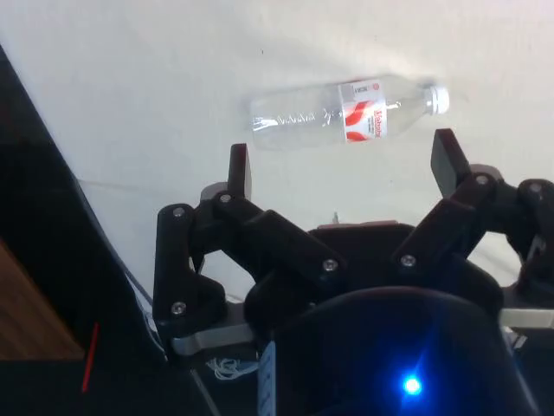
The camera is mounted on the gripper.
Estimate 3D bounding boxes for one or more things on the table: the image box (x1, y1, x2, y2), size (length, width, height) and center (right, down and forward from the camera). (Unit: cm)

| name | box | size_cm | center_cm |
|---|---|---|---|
| clear plastic bottle | [251, 75, 449, 150] | [23.8, 9.2, 6.4] | [8.1, -10.0, 63.6] |

